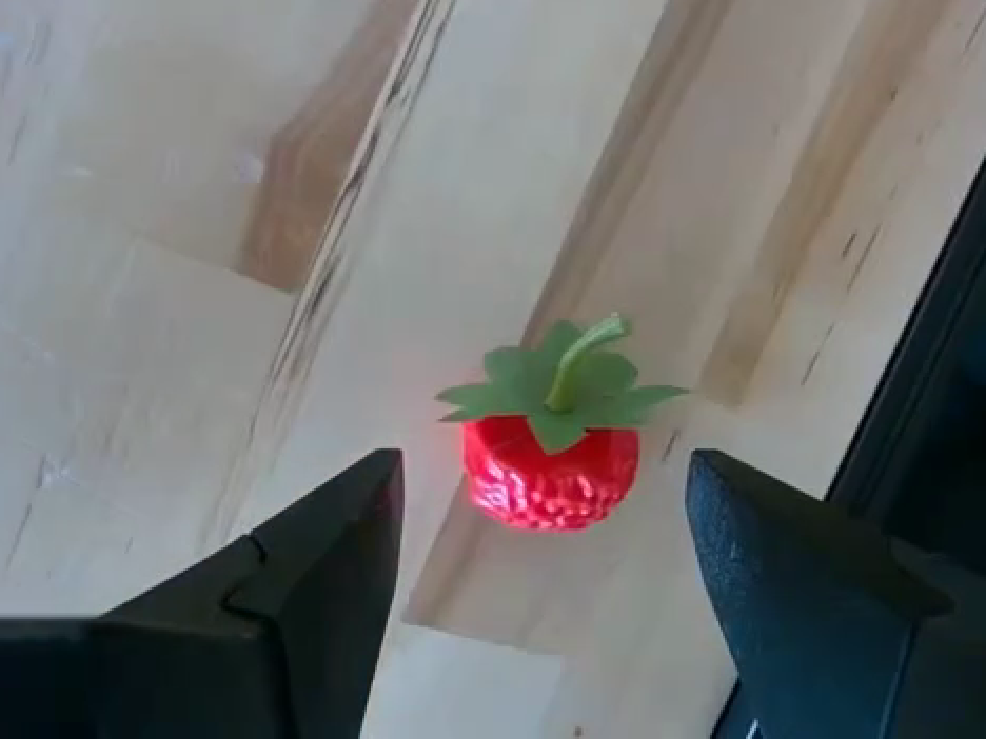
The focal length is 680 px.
how far do I still have to push forward to be even with the red toy strawberry near (x=548, y=466)
(in centimeters)
0.8 cm
